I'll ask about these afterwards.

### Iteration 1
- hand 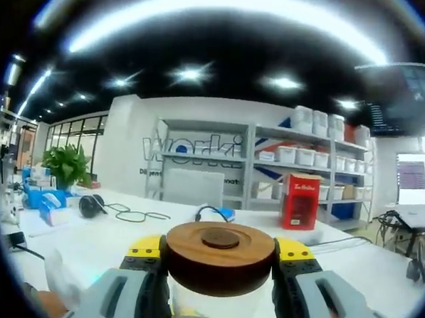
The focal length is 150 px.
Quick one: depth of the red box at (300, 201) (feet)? 1.9ft or so.
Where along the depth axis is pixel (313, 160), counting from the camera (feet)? About 6.6ft from the camera.
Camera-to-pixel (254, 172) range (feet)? Maybe 8.7ft.
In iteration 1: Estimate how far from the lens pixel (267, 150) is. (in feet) 9.0ft.
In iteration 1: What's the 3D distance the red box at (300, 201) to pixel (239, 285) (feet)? About 2.2ft.

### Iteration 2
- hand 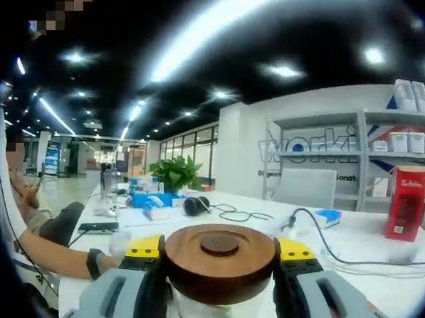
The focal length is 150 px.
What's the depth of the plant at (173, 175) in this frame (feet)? Roughly 2.8ft from the viewpoint.
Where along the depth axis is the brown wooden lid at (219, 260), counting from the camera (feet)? 0.2ft, roughly.

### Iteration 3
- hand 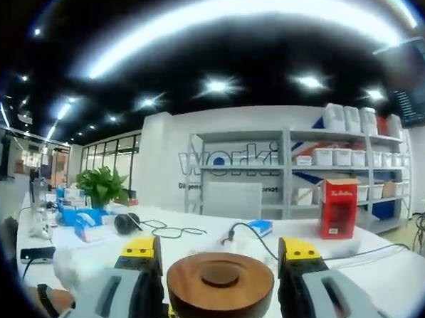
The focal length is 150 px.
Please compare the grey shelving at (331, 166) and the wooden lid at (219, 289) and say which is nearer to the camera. The nearer one is the wooden lid.
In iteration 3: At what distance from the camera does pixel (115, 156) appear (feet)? Maybe 14.6ft.
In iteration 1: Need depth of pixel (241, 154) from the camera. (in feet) It's 8.9ft away.
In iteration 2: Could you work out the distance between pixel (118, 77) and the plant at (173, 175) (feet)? Looks like 9.5ft.
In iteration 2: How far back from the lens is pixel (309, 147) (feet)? Pixel (309, 147) sits about 7.4ft away.
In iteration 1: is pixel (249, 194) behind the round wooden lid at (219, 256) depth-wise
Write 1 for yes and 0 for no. 1
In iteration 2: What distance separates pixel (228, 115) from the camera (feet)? Around 11.8ft.
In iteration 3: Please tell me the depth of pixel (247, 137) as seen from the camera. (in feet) Approximately 8.3ft.
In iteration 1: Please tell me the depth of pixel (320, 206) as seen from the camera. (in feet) It's 6.8ft away.
